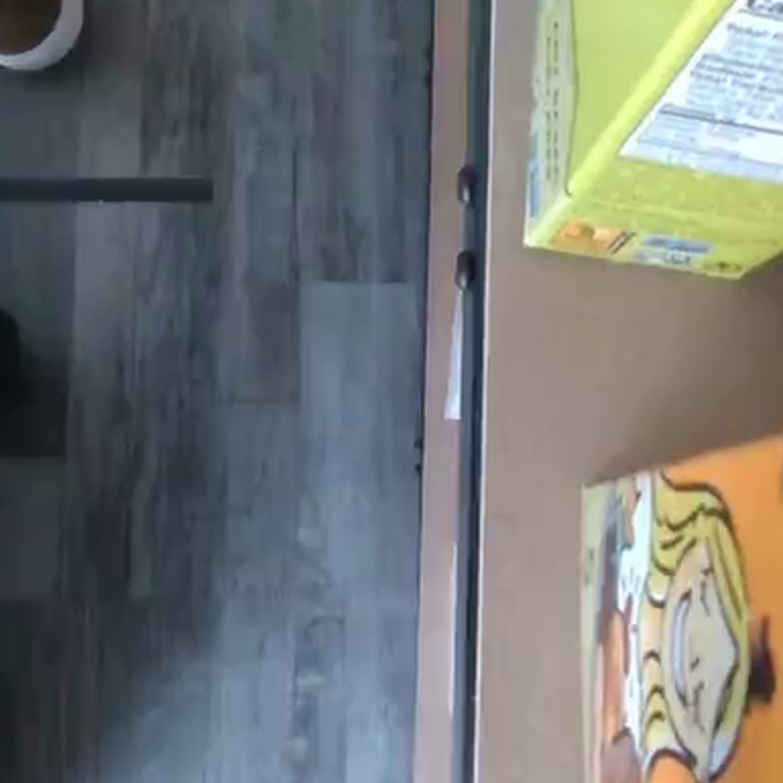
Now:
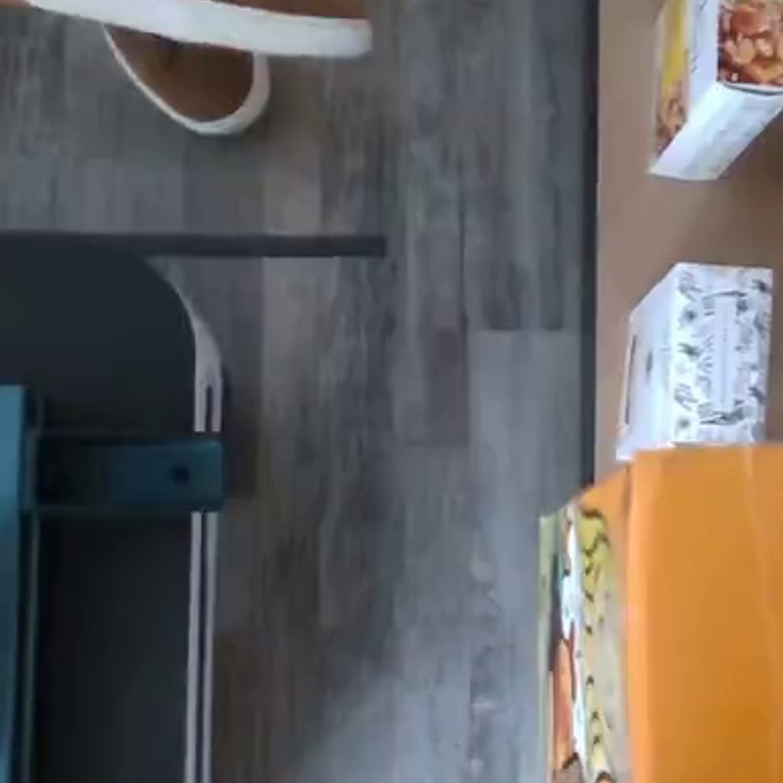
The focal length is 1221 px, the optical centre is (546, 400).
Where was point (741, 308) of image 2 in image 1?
hidden
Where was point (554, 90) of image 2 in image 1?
[397, 26]
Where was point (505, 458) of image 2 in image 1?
[338, 418]
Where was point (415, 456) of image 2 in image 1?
[240, 416]
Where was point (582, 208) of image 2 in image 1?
[427, 153]
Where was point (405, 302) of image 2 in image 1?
[232, 250]
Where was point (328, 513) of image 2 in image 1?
[143, 476]
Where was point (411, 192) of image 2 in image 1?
[240, 133]
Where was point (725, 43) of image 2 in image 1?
out of view
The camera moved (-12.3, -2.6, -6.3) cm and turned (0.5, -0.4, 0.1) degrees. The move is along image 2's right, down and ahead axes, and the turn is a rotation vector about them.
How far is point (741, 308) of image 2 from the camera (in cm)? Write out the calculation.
Match in image 1: hidden, so can't triangulate
Estimated depth ≈ 81.2 cm
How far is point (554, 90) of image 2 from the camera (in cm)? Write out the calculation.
Match in image 1: (397, 26)
Lens distortion: small
Corrected for the turn = (397, 26) rotated by (-0.5, 0.4, -0.1) degrees = (405, 38)
Parallax in x = 405 - 554 = -149 px
Pixels from centre = 405 - 546 = -141 px
Depth = (focal length · move right - pixels from centre · move ahead) / parallax = (1221 · (-12.3) - (-141) · (-6.3)) / (-149) = (-15018.3 - 888.3) / (-149) = -15906.6 / (-149) = 106.8 cm
